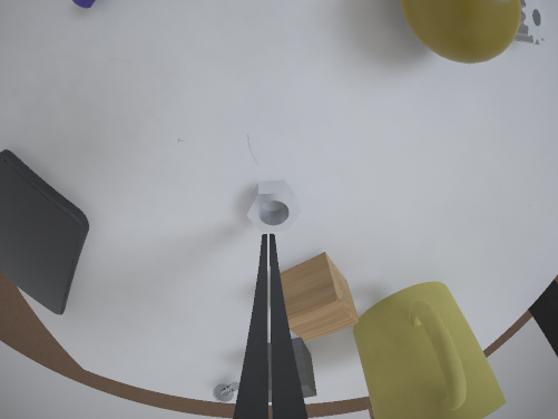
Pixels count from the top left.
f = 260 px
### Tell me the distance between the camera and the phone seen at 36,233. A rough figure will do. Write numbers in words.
eleven centimetres

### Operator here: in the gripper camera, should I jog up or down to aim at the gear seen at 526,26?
up

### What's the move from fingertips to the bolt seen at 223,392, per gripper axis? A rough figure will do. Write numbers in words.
five centimetres to the left, twenty-four centimetres down, one centimetre forward

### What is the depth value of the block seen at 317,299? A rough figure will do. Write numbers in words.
eleven centimetres

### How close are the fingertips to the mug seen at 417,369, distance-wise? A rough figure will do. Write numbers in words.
twelve centimetres

